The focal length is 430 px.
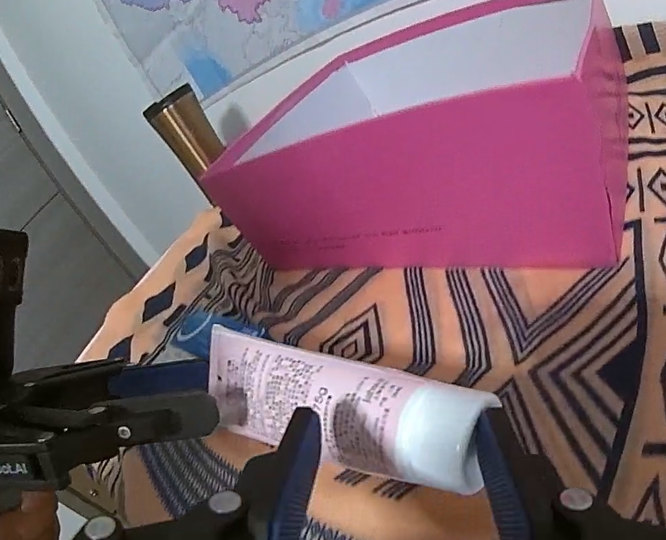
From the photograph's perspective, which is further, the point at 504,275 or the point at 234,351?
the point at 504,275

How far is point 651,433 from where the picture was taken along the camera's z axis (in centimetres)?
11.6

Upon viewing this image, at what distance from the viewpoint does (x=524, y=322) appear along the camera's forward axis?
19.2cm

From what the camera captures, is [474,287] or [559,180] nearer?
[559,180]

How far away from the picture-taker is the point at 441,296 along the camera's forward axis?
0.242m

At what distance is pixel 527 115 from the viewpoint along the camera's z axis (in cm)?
15.6

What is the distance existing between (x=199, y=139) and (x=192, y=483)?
504 mm

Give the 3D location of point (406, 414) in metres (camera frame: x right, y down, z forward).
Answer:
(0.020, 0.041, 0.116)

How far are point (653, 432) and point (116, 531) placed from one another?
16.8cm

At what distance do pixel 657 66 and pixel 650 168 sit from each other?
0.465ft

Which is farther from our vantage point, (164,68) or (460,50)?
(164,68)

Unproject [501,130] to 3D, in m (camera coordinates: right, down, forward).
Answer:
(0.070, -0.061, 0.168)

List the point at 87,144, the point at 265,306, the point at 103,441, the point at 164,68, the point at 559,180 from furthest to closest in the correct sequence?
1. the point at 87,144
2. the point at 164,68
3. the point at 265,306
4. the point at 559,180
5. the point at 103,441

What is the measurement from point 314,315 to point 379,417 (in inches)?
6.99

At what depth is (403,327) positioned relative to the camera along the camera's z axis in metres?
0.239

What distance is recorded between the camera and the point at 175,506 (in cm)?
22.4

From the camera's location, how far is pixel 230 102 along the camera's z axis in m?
0.701

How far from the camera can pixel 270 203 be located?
30.4cm

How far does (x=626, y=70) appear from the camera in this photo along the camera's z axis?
0.290 metres

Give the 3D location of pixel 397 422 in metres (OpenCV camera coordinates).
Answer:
(0.018, 0.043, 0.116)

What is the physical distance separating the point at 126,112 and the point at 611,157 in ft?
3.468

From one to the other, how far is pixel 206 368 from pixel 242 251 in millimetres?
262

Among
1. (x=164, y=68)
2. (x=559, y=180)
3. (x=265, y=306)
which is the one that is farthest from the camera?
(x=164, y=68)
